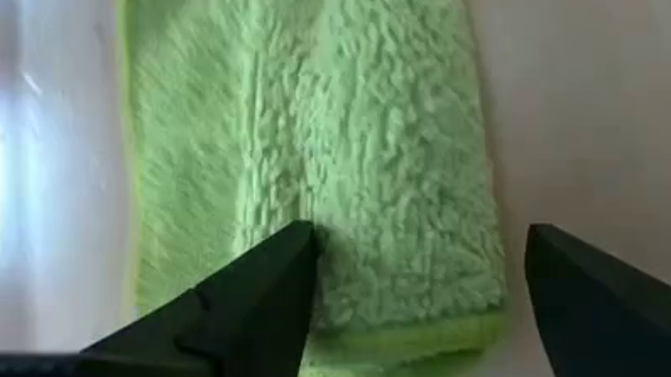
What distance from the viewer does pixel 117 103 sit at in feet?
0.52

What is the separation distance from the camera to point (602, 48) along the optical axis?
0.369 feet

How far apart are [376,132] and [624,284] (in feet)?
0.17

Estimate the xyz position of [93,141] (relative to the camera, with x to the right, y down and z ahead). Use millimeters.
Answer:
(-69, -14, 162)

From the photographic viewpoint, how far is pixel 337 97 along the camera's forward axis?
0.366 ft

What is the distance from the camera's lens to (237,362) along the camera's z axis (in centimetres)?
6.5

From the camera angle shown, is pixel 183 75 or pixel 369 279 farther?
pixel 183 75

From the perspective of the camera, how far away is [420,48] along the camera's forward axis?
0.360 ft

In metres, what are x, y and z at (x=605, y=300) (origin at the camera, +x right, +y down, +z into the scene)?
(0.038, 0.016, 0.075)

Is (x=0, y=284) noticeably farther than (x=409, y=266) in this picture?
Yes

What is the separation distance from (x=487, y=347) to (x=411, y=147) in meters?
0.04

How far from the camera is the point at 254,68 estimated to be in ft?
0.41

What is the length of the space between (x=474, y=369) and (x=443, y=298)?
0.085 feet

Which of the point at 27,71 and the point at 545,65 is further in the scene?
the point at 27,71

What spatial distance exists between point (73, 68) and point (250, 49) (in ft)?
0.23

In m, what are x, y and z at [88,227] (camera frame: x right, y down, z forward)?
(-0.069, 0.011, 0.161)

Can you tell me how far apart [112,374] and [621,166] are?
0.10 metres

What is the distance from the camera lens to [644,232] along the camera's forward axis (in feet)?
0.35

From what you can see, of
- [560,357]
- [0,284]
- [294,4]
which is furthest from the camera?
[0,284]

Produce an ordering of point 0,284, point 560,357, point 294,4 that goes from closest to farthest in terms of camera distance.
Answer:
point 560,357 → point 294,4 → point 0,284

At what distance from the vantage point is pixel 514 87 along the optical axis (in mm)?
119

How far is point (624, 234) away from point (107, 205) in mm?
133

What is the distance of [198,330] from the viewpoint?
6.5 centimetres
